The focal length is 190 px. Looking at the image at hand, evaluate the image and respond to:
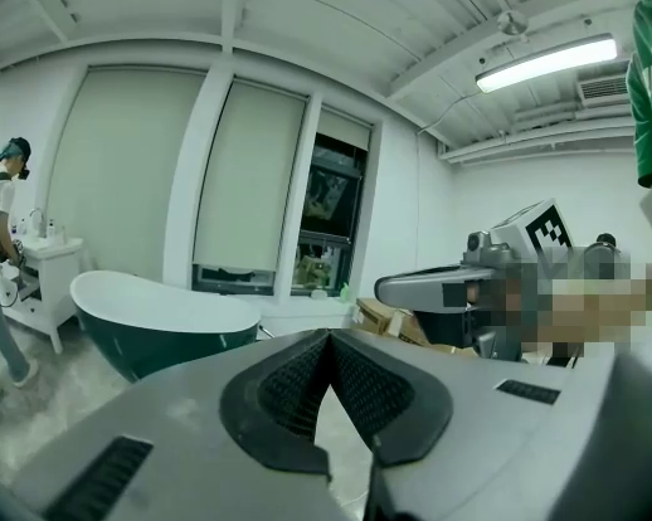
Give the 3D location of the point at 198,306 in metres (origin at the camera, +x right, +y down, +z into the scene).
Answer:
(-0.892, 0.340, 1.195)

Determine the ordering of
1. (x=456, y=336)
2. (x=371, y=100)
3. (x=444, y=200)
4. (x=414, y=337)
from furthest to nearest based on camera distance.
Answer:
(x=444, y=200) → (x=371, y=100) → (x=414, y=337) → (x=456, y=336)

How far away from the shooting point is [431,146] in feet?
6.817

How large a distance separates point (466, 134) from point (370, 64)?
1.574m

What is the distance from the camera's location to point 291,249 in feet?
5.418

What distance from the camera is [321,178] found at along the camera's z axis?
73.65 inches

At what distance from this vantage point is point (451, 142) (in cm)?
197.3

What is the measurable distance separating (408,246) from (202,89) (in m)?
2.600

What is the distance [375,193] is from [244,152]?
4.350 feet

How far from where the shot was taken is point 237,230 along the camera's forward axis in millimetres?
1584

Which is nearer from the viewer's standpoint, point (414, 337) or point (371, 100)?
point (414, 337)

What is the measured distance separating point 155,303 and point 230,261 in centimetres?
71.0

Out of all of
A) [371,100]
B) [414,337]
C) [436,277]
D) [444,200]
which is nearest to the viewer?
[436,277]

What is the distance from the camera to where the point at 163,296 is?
3.853 feet

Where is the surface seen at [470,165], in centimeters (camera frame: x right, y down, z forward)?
(201.8, -127.2, 208.9)

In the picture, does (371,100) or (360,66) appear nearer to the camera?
(360,66)

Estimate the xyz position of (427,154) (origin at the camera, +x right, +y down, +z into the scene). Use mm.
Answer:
(1316, -1342, 2064)

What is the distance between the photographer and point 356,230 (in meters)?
2.084

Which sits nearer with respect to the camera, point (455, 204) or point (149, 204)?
point (149, 204)

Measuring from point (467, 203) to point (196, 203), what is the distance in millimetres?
3113

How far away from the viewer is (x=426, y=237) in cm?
223.6

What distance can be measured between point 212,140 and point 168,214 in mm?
733

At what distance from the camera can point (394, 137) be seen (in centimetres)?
183.0
